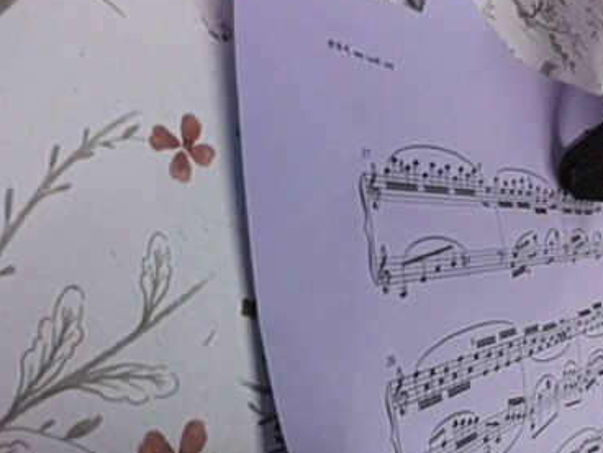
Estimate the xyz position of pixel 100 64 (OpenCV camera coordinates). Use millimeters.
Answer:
(-36, -29, 92)

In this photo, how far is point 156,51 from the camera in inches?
3.92

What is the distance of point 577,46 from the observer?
24.5cm

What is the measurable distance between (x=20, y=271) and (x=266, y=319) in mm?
46

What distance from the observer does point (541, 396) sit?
158mm

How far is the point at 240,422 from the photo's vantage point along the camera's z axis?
95 mm

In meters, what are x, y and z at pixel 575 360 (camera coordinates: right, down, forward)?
(0.097, 0.047, 0.177)

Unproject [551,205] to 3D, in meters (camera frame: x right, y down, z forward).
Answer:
(0.088, -0.008, 0.184)

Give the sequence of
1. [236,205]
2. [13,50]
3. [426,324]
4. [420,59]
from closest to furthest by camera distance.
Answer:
[13,50] < [236,205] < [426,324] < [420,59]

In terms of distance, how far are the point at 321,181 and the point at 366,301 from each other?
0.090 feet

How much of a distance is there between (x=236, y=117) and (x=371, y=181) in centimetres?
3.7

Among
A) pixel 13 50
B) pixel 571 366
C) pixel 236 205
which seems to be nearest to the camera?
pixel 13 50

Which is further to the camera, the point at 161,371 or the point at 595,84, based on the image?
the point at 595,84

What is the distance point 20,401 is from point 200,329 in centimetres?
3.3

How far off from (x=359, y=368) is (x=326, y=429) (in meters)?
0.015

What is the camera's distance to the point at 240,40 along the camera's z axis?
0.112 meters

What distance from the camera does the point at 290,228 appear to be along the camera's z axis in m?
0.111

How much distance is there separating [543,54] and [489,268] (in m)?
0.115

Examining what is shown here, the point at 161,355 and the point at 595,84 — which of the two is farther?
the point at 595,84

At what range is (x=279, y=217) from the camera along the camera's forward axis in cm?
11.0

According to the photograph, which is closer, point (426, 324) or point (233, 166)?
point (233, 166)

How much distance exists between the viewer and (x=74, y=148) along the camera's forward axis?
0.086 metres

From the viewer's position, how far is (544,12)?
0.226 metres
